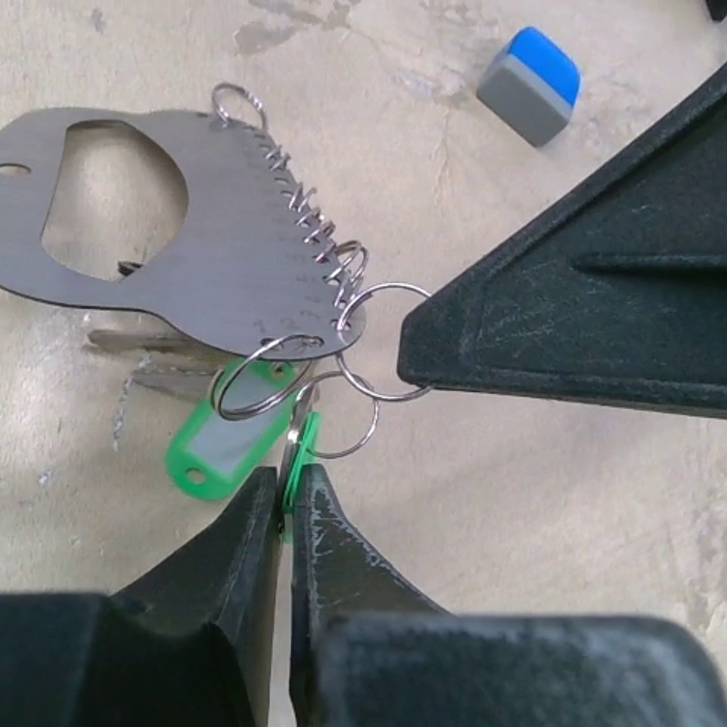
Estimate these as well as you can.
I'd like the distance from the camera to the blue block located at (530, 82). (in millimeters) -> about 299 millimeters
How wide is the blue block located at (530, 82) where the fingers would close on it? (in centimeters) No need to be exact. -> about 4 centimeters
